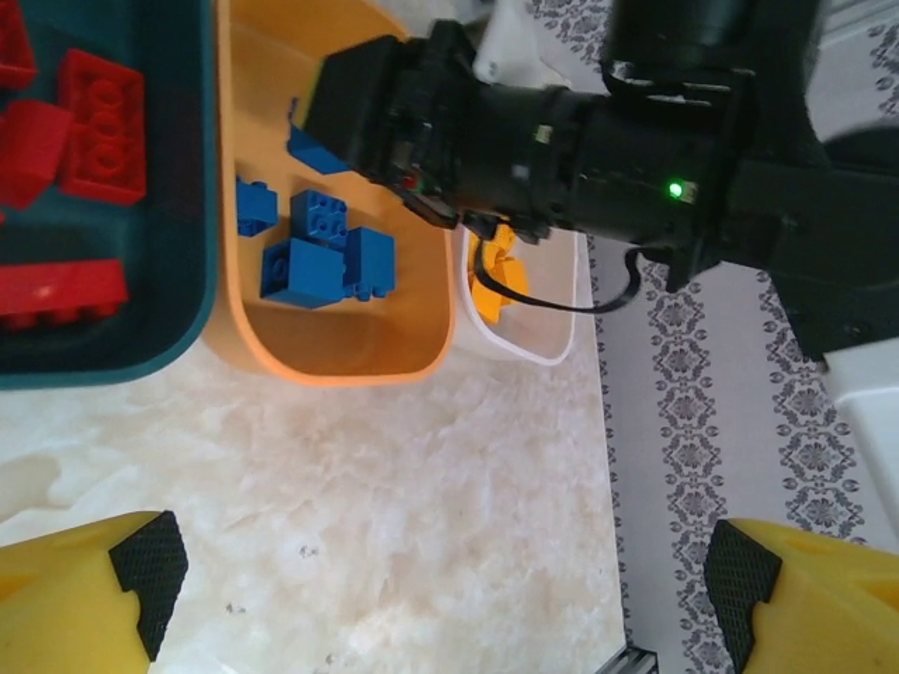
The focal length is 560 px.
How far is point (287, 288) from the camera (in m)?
0.320
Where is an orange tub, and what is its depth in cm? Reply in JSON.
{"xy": [391, 340], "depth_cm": 39.1}
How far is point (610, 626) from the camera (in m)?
0.626
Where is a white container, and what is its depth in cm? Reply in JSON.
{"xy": [528, 333], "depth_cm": 52.2}
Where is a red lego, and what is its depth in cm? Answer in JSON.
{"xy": [104, 164], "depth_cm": 26.2}
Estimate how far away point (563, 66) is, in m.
0.682
